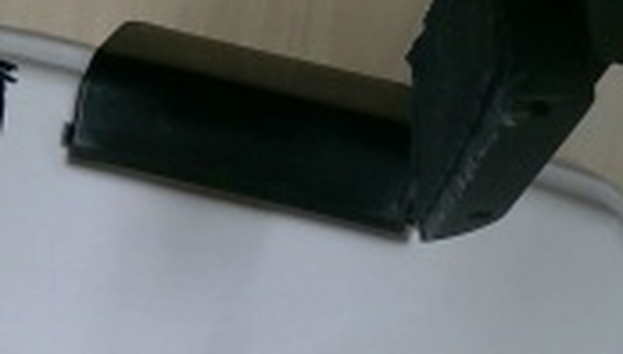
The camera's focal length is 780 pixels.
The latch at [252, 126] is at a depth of 0.151 m.
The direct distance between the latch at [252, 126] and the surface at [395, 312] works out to 0.047 m.
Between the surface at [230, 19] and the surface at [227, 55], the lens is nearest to the surface at [227, 55].
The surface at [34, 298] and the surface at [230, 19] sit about 0.162 m from each other.
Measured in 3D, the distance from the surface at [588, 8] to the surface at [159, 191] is 0.102 m.
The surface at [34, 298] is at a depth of 0.154 m.
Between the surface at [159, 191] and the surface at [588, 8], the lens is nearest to the surface at [588, 8].
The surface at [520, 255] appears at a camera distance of 0.155 m.
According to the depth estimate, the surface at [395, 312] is 0.156 m from the camera.
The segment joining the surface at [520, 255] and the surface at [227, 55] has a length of 0.073 m.
